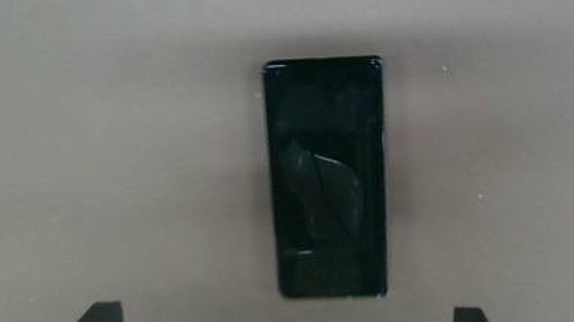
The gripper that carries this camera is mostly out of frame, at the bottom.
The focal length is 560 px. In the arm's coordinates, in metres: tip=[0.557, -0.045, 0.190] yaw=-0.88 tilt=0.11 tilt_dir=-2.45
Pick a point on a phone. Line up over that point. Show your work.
Phone: pixel (324, 107)
Spot straight below the gripper: (309, 145)
Error right in the image ≈ 0.010 m
Error up in the image ≈ 0.024 m
Image right, in the arm's axes = (cos(yaw), sin(yaw)) = (cos(-0.88), sin(-0.88)) = (0.637, -0.771)
Image up, in the arm's axes = (-sin(yaw), cos(yaw)) = (0.771, 0.637)
Move = error right * image right + error up * image up = 0.010 * (0.637, -0.771) + 0.024 * (0.771, 0.637) = (0.025, 0.008) m
Target = tip + move = (0.557, -0.045) + (0.025, 0.008) = (0.582, -0.037) m
Distance to move = sqrt(0.025^2 + 0.008^2) = 0.026 m
Lined up to begin with (within 0.02 m)? 0.026 >= 0.02, so no
